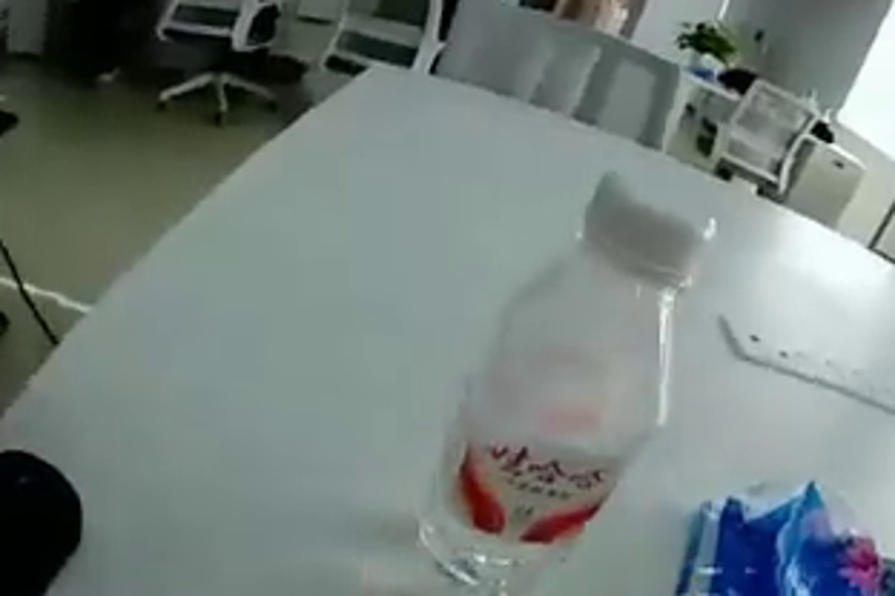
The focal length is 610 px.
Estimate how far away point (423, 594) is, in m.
0.229
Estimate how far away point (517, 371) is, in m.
0.159
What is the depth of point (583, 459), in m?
0.165
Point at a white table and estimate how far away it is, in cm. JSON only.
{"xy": [294, 356], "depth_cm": 30.7}
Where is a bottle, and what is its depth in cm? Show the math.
Pixel: (557, 402)
Endpoints: (490, 353), (649, 439)
Span in pixels = sqrt((649 - 490)**2 + (439 - 353)**2) = 181 px
True span ~ 5.1 cm
Distance from the camera = focal length * true span / span in pixels = 610 * 5.1 / 181 = 17.2 cm
